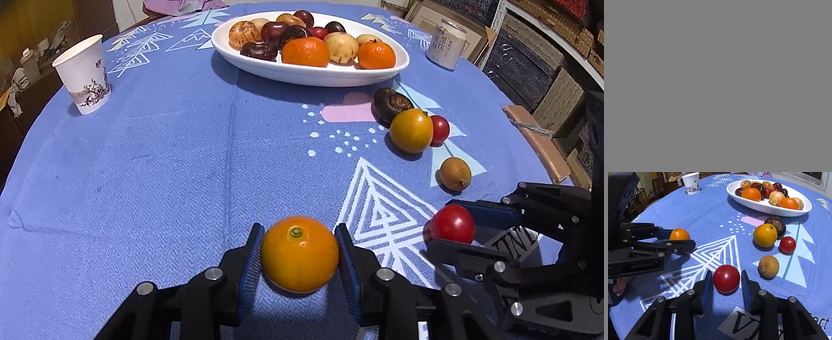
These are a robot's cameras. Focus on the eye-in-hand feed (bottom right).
Operator: Give me the depth of the tomato at pixel <726, 278>.
A) 0.103 metres
B) 0.221 metres
C) 0.023 metres
D) 0.048 metres
Robot: A
Operator: Grasp planning: width of the tomato at pixel <726, 278>?
A) 0.030 metres
B) 0.054 metres
Robot: A
